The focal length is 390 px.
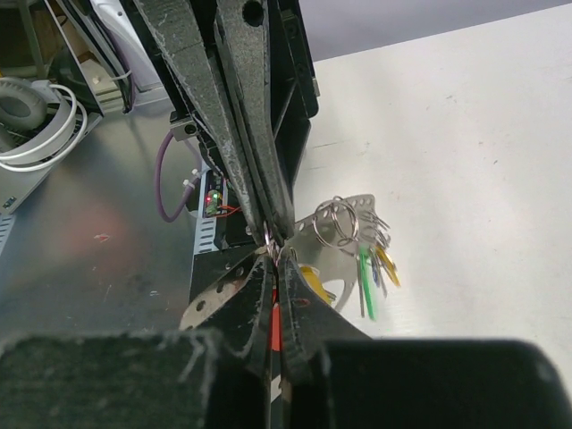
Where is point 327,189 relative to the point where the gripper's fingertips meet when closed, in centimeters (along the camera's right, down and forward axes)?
(5.9, -5.2, 37.0)

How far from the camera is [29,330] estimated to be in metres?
0.50

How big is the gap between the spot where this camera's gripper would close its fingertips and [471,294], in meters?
0.33

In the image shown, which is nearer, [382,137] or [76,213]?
[382,137]

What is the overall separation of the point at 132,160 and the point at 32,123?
247 millimetres

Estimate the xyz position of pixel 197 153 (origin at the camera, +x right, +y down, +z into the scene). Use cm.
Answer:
(-14.2, -9.8, 62.0)

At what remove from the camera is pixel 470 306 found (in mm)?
395

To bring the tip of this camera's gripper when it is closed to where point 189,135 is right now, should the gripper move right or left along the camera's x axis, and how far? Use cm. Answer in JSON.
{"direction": "left", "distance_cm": 4.9}

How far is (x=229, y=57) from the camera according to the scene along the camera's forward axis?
0.14 metres

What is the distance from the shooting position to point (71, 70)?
700 mm

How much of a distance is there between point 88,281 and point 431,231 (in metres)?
0.45

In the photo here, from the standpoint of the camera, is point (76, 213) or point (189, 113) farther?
point (76, 213)

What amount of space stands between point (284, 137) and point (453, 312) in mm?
308

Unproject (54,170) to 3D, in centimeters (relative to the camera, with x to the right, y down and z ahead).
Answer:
(-41.6, -7.9, 68.3)

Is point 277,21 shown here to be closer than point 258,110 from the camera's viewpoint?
No

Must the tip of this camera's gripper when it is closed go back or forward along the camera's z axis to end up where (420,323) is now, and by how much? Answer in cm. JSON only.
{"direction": "forward", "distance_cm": 24.7}

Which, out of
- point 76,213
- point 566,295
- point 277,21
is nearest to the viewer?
point 277,21

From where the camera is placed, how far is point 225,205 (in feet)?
1.79

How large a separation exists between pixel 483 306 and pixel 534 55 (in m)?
0.41

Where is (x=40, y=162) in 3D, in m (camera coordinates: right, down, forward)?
(-0.421, -0.090, 0.652)

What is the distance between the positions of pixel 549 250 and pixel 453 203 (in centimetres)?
10.9

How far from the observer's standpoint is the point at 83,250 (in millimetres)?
557

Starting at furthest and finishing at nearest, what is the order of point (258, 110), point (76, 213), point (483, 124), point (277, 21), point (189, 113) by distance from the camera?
point (76, 213) > point (483, 124) > point (189, 113) > point (277, 21) > point (258, 110)

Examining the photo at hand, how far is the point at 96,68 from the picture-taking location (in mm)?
718

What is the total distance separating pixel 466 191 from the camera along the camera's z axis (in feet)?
1.55

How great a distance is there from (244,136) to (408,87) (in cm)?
52.9

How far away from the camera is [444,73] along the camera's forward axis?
598 mm
